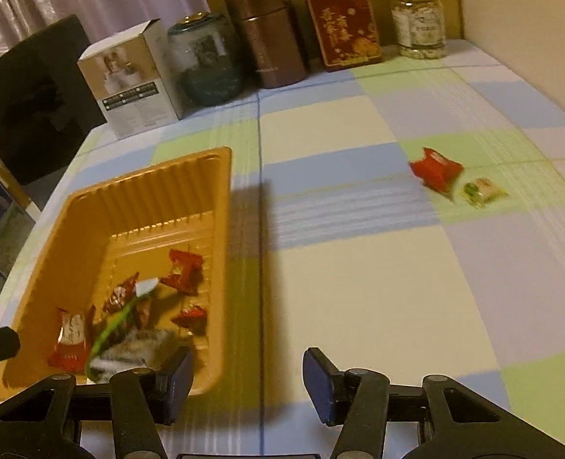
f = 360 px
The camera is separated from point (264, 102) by 23.3 in.
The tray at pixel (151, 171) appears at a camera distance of 15.1 in.
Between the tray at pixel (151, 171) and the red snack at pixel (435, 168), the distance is 11.8 in.
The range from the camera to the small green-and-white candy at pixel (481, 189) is 12.6 in.
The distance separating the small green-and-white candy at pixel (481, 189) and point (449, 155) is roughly 3.0 in.
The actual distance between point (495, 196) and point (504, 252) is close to 2.9 in.
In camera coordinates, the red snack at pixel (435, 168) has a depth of 13.1 in.
